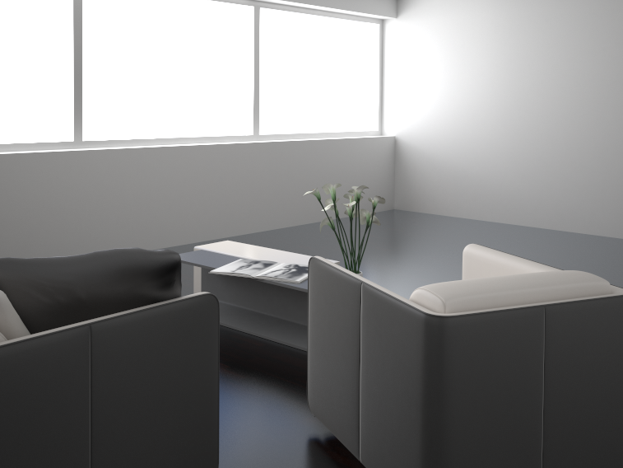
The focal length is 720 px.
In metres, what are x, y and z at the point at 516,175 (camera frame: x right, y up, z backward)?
(2.14, 0.61, -7.56)

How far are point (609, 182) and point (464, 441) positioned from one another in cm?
546

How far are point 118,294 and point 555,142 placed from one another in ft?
19.7

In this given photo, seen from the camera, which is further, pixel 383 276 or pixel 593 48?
pixel 593 48

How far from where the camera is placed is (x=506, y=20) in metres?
7.37

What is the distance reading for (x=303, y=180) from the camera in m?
7.46

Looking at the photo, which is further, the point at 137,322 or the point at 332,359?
the point at 332,359

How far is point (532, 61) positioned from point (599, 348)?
5553mm

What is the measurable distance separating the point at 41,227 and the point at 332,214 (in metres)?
3.32

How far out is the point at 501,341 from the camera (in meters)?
2.14

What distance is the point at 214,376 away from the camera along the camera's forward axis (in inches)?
92.5

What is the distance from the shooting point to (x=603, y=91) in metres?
6.82

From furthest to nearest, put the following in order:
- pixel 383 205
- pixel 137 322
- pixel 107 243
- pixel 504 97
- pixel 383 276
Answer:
1. pixel 383 205
2. pixel 504 97
3. pixel 107 243
4. pixel 383 276
5. pixel 137 322

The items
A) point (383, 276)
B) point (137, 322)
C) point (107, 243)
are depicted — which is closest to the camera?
point (137, 322)

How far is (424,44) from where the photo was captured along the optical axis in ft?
26.5

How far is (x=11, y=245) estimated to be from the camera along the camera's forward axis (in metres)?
5.28

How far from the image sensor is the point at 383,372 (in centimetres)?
233

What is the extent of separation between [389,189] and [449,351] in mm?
6574

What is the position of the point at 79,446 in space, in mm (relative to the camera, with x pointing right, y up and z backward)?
(-608, -549, -1997)

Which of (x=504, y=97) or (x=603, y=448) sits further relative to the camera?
(x=504, y=97)

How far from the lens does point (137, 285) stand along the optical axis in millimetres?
2136

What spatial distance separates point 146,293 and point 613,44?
596cm

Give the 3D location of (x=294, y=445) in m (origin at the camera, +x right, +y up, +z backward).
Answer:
(-0.06, -0.76, -2.79)
